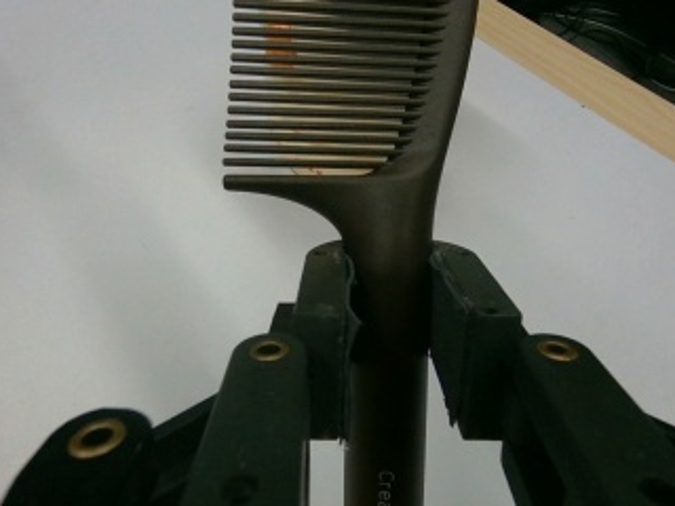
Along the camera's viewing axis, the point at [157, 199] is 26 cm out.
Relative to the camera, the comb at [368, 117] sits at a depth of 10 cm.
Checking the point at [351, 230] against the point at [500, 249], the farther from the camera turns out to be the point at [500, 249].
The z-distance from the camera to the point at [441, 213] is 26 cm.
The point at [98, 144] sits 28 cm from the camera.
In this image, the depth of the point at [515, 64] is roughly 34 cm.
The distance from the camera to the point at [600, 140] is 30 cm.
